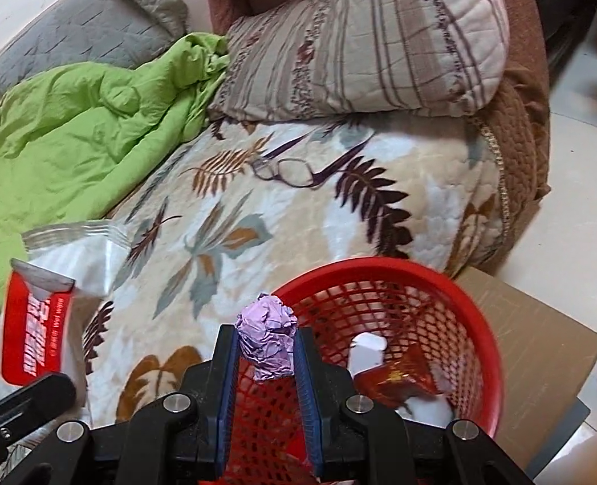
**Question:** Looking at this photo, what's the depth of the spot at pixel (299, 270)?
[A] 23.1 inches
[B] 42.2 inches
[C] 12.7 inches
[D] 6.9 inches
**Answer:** C

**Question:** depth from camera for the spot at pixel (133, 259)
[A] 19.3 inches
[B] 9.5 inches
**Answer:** A

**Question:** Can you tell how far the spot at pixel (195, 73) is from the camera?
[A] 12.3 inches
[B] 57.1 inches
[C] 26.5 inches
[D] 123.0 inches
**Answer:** C

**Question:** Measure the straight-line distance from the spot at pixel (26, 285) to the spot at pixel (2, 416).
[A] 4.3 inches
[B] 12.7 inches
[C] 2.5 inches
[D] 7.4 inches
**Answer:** C

